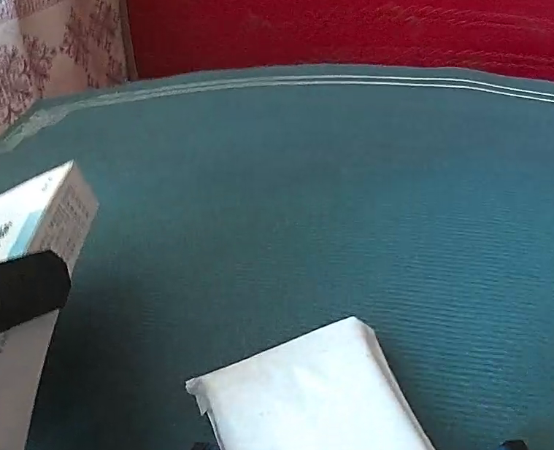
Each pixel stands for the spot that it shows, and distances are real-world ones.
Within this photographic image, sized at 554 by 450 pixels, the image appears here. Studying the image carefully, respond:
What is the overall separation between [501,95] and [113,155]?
0.296 meters

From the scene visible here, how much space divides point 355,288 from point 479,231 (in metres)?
0.067

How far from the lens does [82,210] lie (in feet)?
0.570

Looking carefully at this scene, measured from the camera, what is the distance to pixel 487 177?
8.81 inches

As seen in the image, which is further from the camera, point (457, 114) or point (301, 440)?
point (457, 114)

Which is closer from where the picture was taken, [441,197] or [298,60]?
[441,197]

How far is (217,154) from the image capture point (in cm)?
28.3

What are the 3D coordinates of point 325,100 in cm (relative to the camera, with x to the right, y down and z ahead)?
(3.3, -9.5, 33.2)

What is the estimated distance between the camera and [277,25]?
979 millimetres

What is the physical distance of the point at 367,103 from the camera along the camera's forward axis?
0.319 m

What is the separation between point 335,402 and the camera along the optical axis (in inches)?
4.47

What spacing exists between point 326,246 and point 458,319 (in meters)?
0.067

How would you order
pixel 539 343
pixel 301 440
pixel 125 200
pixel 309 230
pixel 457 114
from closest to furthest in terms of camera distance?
pixel 301 440 → pixel 539 343 → pixel 309 230 → pixel 125 200 → pixel 457 114

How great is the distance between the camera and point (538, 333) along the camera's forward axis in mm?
138

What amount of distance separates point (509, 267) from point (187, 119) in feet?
0.858

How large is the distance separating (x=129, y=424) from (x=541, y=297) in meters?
0.160

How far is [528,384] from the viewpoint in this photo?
0.123 metres

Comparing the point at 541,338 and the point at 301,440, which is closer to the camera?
the point at 301,440

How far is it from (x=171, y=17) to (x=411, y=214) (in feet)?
3.301

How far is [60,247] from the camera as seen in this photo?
155 millimetres

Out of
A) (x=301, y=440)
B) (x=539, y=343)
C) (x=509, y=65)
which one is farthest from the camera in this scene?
(x=509, y=65)

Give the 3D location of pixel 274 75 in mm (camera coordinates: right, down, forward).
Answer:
(-7, -138, 400)

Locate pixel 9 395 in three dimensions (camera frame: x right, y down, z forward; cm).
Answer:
(-7.9, 4.2, 10.6)
